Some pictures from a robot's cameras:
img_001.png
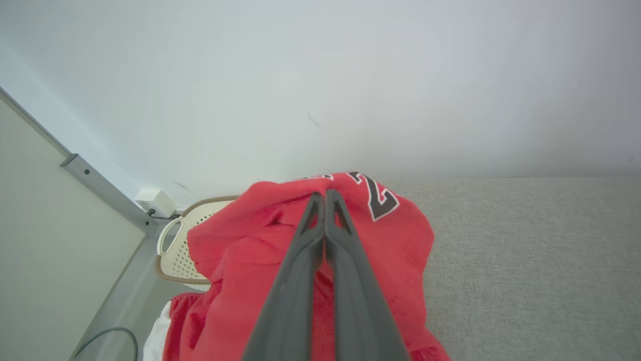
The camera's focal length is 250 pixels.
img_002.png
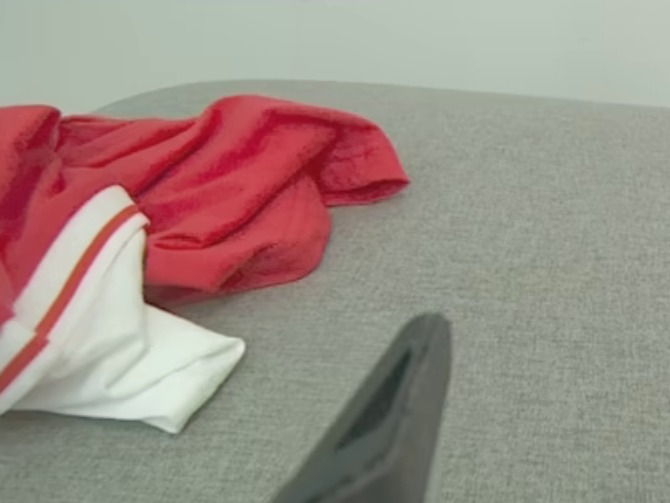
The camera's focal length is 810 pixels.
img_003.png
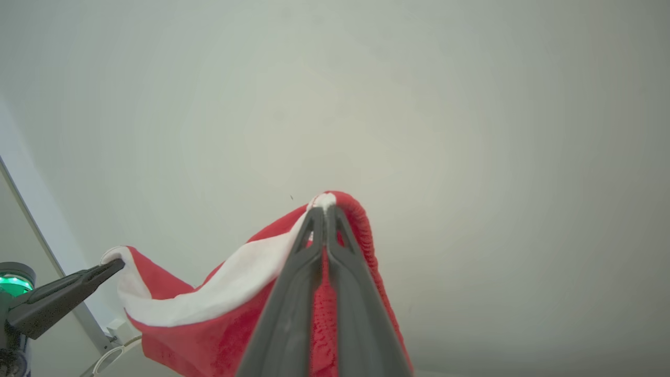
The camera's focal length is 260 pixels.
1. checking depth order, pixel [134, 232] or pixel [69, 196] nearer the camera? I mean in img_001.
pixel [69, 196]
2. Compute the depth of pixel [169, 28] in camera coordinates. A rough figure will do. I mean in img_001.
~36 cm
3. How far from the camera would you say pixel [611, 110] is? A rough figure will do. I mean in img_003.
~29 cm
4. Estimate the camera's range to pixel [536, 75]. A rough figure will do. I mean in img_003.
~31 cm
